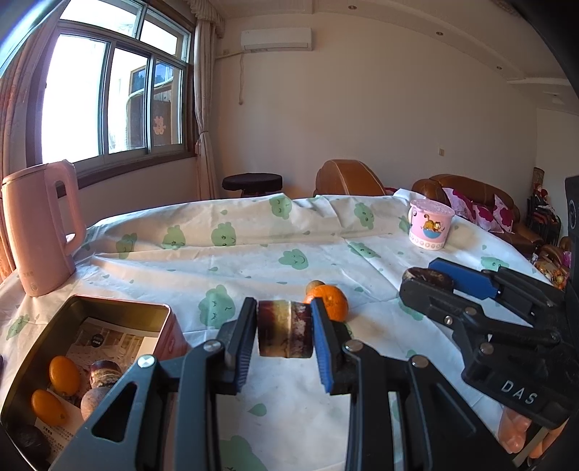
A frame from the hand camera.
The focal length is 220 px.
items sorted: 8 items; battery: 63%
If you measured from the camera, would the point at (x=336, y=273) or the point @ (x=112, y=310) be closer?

The point @ (x=112, y=310)

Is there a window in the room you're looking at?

Yes, there is.

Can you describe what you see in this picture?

A table with a white, green-leaf-patterned cloth holds a pink pitcher, a box of assorted items, an orange fruit-like object and a cartoon cup, with black gripper parts in front and brown chairs and a window behind.

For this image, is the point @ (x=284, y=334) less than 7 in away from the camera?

Yes

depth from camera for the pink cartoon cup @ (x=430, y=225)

14.3 in

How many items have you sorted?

I have sorted 8 items.

